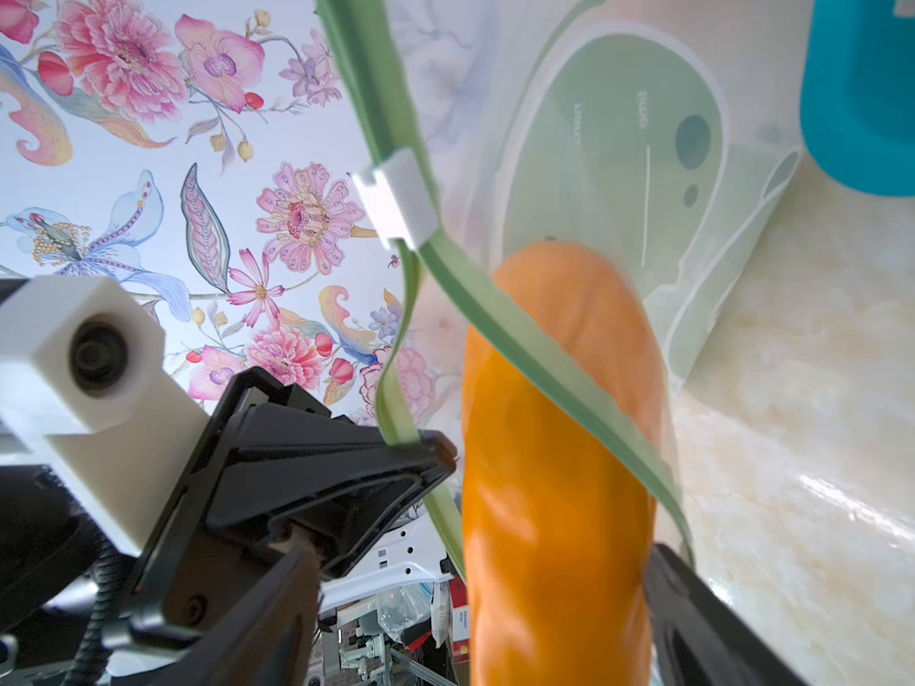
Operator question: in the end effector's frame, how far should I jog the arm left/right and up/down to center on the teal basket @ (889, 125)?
right by 11.5cm and up by 8.9cm
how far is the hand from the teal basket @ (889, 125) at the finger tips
16.0cm
